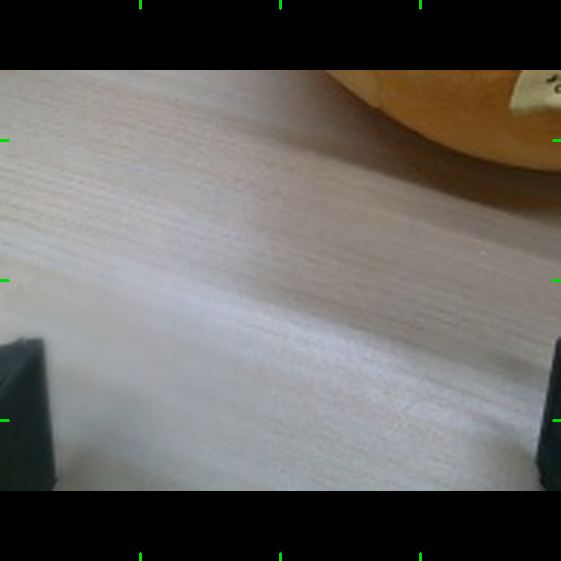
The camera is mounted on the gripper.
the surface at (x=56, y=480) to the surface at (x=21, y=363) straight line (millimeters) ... 33
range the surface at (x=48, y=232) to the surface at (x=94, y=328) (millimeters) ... 26
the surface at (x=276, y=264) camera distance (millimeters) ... 127
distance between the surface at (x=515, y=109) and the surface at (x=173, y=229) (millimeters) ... 67
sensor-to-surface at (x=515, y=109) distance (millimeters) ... 98
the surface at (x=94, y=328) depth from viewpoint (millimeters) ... 118
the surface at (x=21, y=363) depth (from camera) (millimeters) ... 79
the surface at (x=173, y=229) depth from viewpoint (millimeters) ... 131
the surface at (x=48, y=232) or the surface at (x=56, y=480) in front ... surface at (x=56, y=480)
